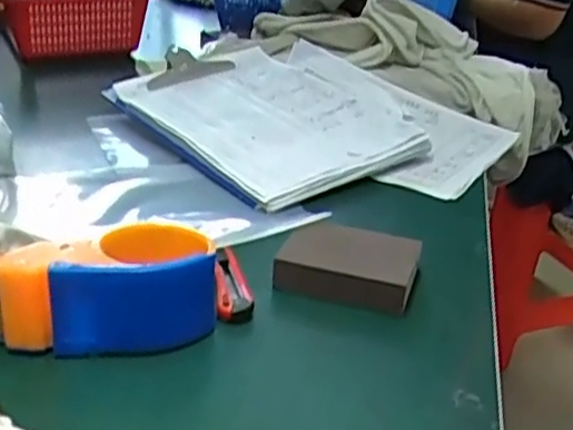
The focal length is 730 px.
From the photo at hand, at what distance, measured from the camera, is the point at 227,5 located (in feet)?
3.932

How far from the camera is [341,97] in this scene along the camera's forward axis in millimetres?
822

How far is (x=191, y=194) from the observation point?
0.679 metres

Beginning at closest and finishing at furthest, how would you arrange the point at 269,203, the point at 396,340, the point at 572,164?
the point at 396,340
the point at 269,203
the point at 572,164

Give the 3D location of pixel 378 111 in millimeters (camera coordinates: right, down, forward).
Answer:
(102, -114, 807)

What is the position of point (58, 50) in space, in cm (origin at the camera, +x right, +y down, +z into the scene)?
(-32.0, -23.1, 101.7)

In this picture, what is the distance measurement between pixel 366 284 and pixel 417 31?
1.610ft

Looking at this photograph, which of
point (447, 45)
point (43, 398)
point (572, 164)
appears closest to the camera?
point (43, 398)

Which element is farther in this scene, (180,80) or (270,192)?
(180,80)

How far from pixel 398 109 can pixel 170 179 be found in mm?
276

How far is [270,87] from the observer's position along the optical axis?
2.768 ft

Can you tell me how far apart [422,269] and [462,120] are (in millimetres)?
371

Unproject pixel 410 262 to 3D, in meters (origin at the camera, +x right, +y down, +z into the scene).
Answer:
(0.094, 0.036, 0.555)

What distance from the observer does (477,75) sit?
925mm

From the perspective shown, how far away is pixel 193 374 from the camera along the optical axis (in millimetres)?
459

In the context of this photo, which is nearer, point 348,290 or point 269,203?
point 348,290

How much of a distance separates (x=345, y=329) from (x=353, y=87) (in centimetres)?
41.5

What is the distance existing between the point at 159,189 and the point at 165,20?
1053mm

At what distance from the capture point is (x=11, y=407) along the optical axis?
1.423ft

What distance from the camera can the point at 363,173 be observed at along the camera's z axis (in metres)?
0.710

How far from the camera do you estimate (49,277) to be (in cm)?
43.1

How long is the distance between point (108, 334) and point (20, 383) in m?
0.060

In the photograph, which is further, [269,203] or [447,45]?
[447,45]
